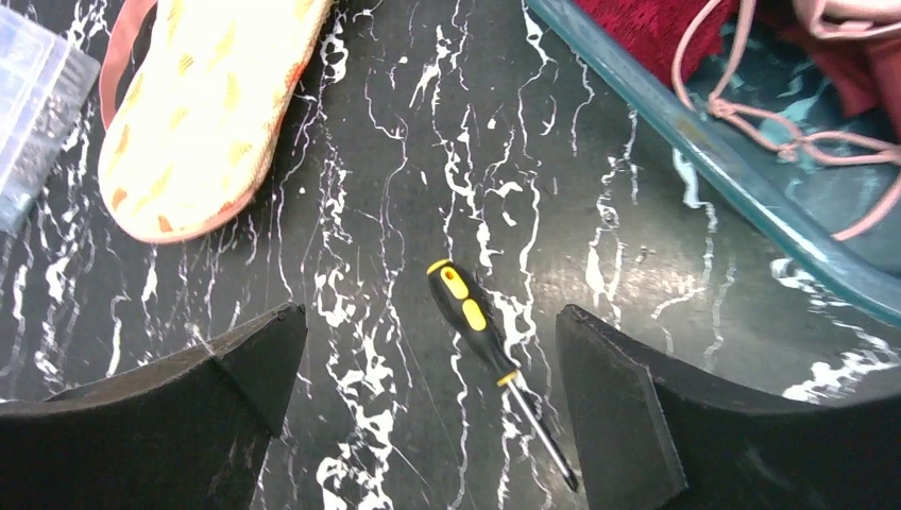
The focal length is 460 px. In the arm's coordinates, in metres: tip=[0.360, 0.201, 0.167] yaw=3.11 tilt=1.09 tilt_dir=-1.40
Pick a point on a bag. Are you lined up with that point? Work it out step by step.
Bag: pixel (868, 23)
Spot straight below the gripper: (523, 327)
Gap right in the picture ~ 0.170 m
Gap up in the picture ~ 0.126 m
Picture right, in the arm's axes = (cos(yaw), sin(yaw)) = (cos(3.11), sin(3.11)) = (-1.000, 0.032)
Picture up, in the arm's axes = (-sin(yaw), cos(yaw)) = (-0.032, -1.000)
Move = gap right * picture right + gap up * picture up = 0.170 * (-1.000, 0.032) + 0.126 * (-0.032, -1.000) = (-0.174, -0.121) m
New position = tip + move = (0.360, 0.201) + (-0.174, -0.121) = (0.186, 0.080) m
Distance to move = sqrt((-0.174)**2 + (-0.121)**2) = 0.212 m
Lined up (within 0.02 m)? 0.212 >= 0.02, so no
